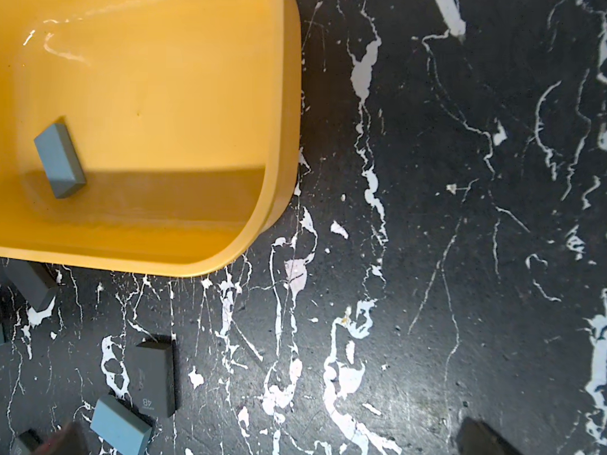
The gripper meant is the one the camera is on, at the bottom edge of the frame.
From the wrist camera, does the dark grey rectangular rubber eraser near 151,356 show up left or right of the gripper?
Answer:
Confirmed: left.
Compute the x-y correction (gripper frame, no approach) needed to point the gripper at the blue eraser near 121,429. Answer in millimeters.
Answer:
In the gripper's frame, pointing the fingers straight at the blue eraser near 121,429 calls for a shift of 112 millimeters to the left and 150 millimeters down.
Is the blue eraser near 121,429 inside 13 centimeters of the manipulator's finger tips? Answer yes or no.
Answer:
no
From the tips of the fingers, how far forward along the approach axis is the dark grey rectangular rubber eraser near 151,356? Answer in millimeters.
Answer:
Approximately 125 millimeters.
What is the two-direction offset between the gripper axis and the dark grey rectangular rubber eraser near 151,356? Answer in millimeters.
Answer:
It's 85 millimeters to the left and 97 millimeters down in the gripper's frame.
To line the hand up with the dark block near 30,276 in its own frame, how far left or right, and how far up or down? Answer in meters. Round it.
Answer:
The in-plane displacement from the gripper axis to the dark block near 30,276 amounts to 0.19 meters to the left and 0.07 meters down.
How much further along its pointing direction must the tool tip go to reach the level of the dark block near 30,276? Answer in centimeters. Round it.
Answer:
18 centimeters along the approach axis.
